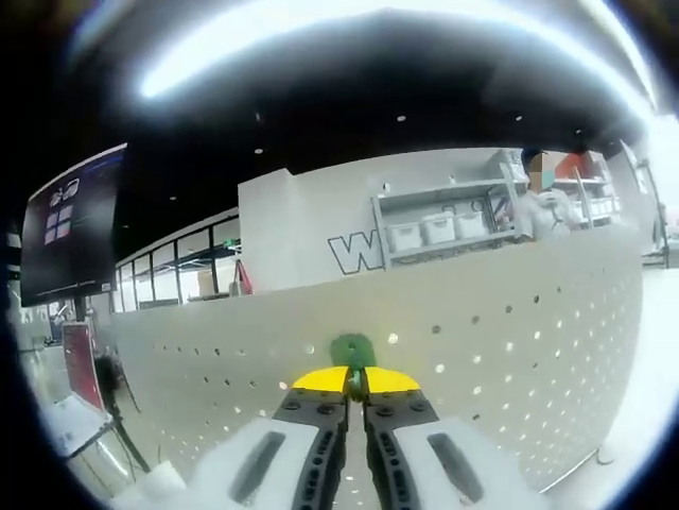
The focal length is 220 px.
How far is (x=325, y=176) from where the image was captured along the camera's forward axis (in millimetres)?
2764

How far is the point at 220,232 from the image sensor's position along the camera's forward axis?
11.473 feet

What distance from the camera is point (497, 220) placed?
2.47m

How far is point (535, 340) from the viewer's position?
112 millimetres

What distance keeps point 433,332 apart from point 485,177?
10.456 feet

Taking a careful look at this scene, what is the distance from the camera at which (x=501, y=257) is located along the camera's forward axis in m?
0.12

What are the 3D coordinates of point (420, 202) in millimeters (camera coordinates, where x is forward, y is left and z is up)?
(2369, -748, 649)

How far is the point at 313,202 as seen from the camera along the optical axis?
2.75 m

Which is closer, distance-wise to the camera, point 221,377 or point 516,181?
point 221,377

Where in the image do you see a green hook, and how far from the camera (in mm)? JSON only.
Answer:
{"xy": [351, 351], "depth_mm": 123}

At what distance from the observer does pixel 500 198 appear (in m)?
2.45

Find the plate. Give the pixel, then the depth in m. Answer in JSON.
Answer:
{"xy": [509, 361], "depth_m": 0.114}

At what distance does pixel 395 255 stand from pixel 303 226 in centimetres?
130.0

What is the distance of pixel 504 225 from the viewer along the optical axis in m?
2.27

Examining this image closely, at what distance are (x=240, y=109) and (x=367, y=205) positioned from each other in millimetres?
1834

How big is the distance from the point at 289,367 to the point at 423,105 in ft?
8.74

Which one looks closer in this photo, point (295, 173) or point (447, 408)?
point (447, 408)

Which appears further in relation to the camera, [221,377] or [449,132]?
[449,132]

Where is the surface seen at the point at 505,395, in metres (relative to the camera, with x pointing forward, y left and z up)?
(0.112, -0.109, -0.097)

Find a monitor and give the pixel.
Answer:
(69, 228)
